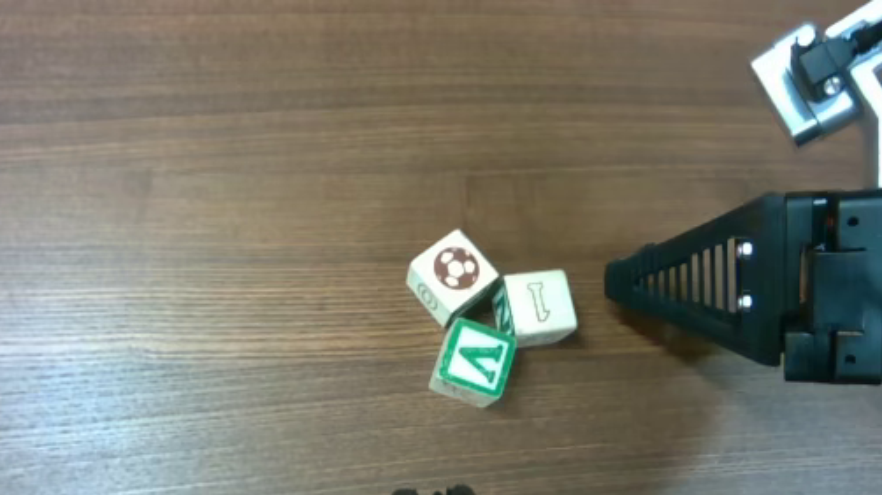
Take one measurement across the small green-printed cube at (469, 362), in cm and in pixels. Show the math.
Actual size: about 3.0 cm
Edge pixels: (441, 352), (506, 375)
Apparent size = sqrt((506 - 441)^2 + (375 - 352)^2) = 69 px
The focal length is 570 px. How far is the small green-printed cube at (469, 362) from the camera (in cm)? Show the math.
Depth = focal length * actual size / apparent size = 570 * 3.0 / 69 = 24.8 cm
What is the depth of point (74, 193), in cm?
28.2
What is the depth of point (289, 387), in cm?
26.8
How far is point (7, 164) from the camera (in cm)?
28.2
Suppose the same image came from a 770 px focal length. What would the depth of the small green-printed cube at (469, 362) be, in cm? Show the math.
Depth = focal length * actual size / apparent size = 770 * 3.0 / 69 = 33.5 cm
